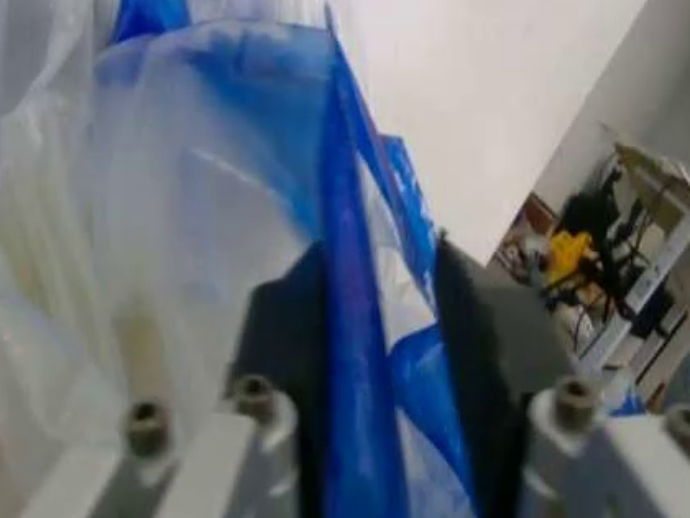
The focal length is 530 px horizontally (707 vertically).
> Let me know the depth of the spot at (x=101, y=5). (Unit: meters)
Estimated at 0.185 meters.
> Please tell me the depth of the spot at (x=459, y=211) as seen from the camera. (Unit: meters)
It's about 0.530 meters away.
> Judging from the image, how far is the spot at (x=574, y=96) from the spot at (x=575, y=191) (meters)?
4.005 meters
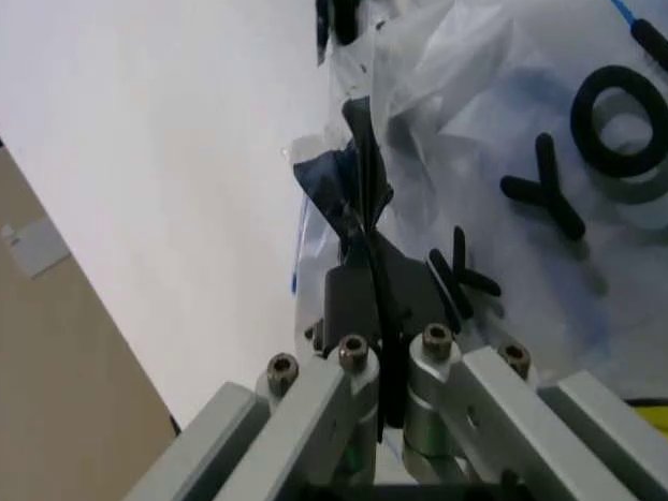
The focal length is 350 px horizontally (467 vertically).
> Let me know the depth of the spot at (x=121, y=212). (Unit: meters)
Estimated at 0.547 meters.
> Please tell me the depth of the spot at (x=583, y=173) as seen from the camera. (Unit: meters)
It's about 0.173 meters away.
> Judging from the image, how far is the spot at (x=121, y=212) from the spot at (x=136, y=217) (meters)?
0.042 meters
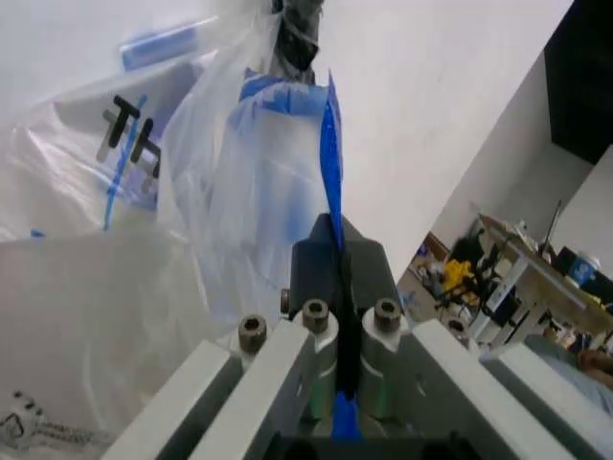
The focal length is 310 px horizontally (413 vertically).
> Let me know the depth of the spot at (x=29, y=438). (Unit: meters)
Estimated at 0.244 meters.
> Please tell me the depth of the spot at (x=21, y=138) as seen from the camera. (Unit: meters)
It's about 0.211 meters away.
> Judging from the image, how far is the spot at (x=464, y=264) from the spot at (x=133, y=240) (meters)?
4.252 meters
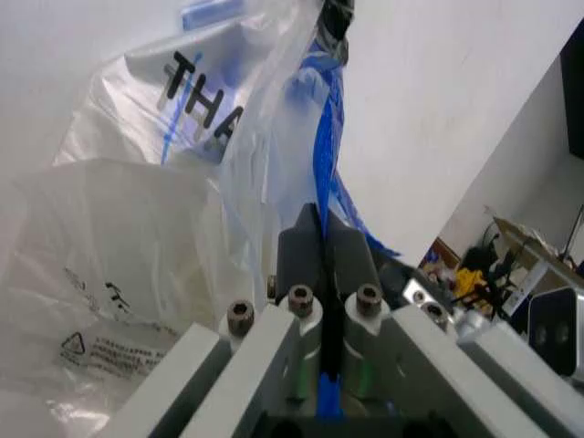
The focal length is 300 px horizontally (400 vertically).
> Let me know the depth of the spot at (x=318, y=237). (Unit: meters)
Estimated at 0.113 meters.
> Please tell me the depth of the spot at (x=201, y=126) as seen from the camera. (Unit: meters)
It's about 0.253 meters away.
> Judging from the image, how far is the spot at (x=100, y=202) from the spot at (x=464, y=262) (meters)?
4.495 meters
